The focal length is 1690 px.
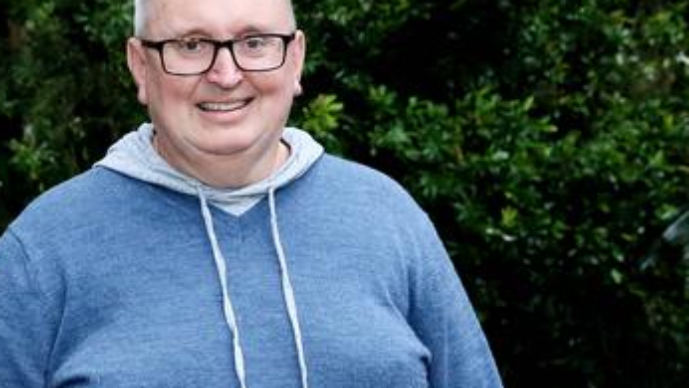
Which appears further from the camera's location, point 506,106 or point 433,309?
point 506,106

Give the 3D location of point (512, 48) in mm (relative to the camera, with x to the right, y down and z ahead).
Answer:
(882, -764, 8969)

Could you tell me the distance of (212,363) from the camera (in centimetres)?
234

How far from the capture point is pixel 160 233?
245 centimetres

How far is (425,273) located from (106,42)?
623 cm

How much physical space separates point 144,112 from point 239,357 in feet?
22.2

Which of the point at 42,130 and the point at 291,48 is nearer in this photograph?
the point at 291,48

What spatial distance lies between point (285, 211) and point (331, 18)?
600 cm

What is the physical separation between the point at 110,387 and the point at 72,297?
0.49 feet

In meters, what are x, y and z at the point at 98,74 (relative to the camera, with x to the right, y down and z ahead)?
(-1.37, -0.67, 9.40)

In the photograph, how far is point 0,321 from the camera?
2351 mm

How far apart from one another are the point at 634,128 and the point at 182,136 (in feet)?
22.4

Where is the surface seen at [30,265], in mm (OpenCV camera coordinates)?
(-445, 102, 2378)

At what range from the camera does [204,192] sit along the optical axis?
8.16 feet

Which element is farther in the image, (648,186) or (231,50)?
(648,186)

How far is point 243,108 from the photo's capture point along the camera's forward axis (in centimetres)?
246

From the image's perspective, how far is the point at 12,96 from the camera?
32.5 feet

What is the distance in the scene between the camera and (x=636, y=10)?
9892mm

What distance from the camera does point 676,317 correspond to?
10942 millimetres

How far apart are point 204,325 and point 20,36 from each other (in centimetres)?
856

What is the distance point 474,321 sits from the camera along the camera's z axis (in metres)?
2.68
